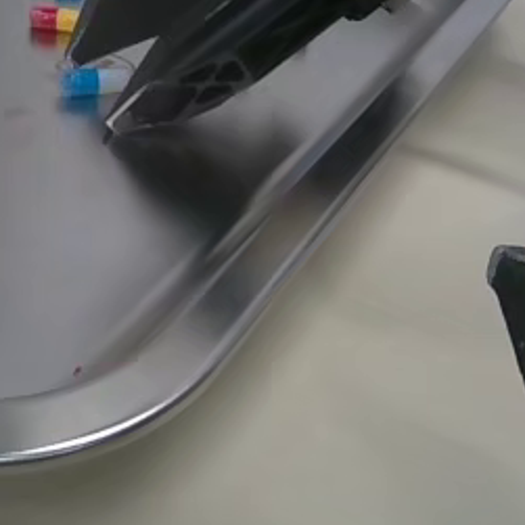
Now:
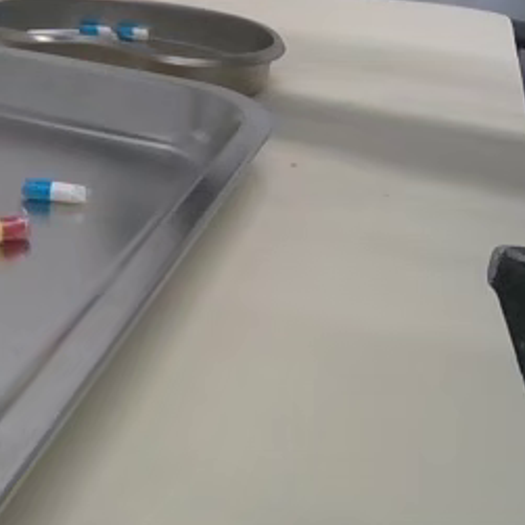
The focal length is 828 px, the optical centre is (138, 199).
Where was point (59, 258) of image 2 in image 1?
[284, 95]
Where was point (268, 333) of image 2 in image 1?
[514, 199]
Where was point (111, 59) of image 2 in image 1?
out of view
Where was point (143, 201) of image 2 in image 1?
[371, 46]
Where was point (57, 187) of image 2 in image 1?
hidden
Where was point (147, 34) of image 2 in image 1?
out of view
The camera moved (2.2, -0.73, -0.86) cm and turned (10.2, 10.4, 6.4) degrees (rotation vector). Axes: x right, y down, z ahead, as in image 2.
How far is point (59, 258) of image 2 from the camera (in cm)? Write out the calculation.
Same point in image 1: (284, 95)
Lens distortion: small
Without the rotation = (284, 95) rotated by (-10.2, -10.4, -6.4) degrees = (128, 237)
Parallax in x = 128 - 59 = 69 px
Pixels from centre = 128 - 138 = -10 px
Depth = (focal length × move right - pixels from centre × move ahead) / parallax = (828 × 2.2 - (-10) × (-0.86)) / 69 = (1821.6 - 8.6) / 69 = 1813 / 69 = 26.3 cm
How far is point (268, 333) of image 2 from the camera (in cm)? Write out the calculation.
Same point in image 1: (514, 199)
Lens distortion: small
Without the rotation = (514, 199) rotated by (-10.2, -10.4, -6.4) degrees = (354, 311)
Parallax in x = 354 - 268 = 86 px
Pixels from centre = 354 - 138 = 216 px
Depth = (focal length × move right - pixels from centre × move ahead) / parallax = (828 × 2.2 - 216 × (-0.86)) / 86 = (1821.6 - (-185.76)) / 86 = 2007.36 / 86 = 23.3 cm
